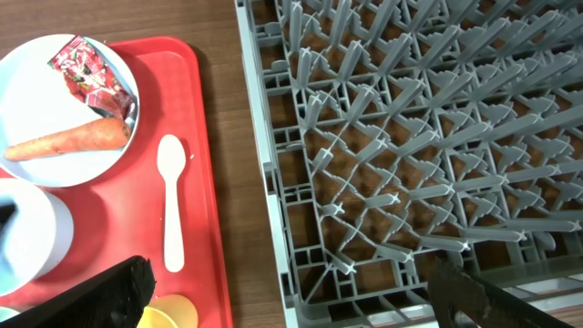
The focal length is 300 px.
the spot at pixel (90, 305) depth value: 67 millimeters.
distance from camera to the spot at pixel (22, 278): 311 millimeters.
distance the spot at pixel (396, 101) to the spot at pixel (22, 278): 449 millimeters.
